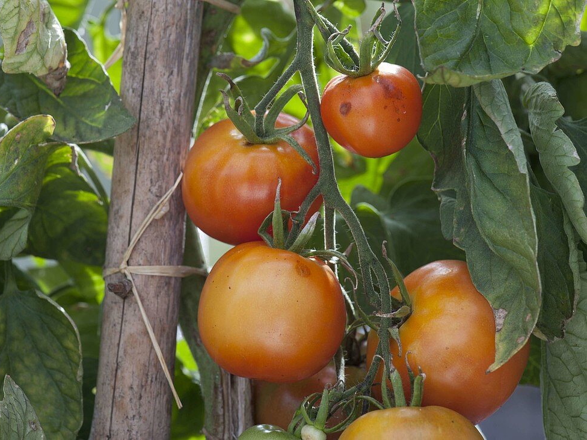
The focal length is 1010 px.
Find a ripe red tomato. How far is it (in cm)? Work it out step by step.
Location: (453, 343)
Edge pixels: (418, 269), (486, 416)
Apparent size = sqrt((486 - 418)^2 + (416 - 269)^2) = 162 px
Real size: about 7.7 cm
Depth = focal length * real size / apparent size = 1010 * 7.7 / 162 = 48.0 cm
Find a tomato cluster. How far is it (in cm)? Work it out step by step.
Location: (307, 296)
Edge pixels: (230, 121), (432, 436)
Apparent size = sqrt((432 - 230)^2 + (436 - 121)^2) = 374 px
Real size: about 18.0 cm
Depth = focal length * real size / apparent size = 1010 * 18.0 / 374 = 48.6 cm
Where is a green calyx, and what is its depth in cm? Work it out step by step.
Location: (263, 120)
Edge pixels: (221, 92), (316, 166)
Apparent size = sqrt((316 - 221)^2 + (166 - 92)^2) = 120 px
Real size: about 6.2 cm
Depth = focal length * real size / apparent size = 1010 * 6.2 / 120 = 52.2 cm
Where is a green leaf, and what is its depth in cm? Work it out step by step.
Location: (487, 202)
Edge pixels: (459, 89), (521, 345)
Apparent size = sqrt((521 - 459)^2 + (345 - 89)^2) = 263 px
Real size: about 12.3 cm
Depth = focal length * real size / apparent size = 1010 * 12.3 / 263 = 47.2 cm
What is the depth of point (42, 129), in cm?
54.6
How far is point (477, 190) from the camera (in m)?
0.469
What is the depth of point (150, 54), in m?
0.588
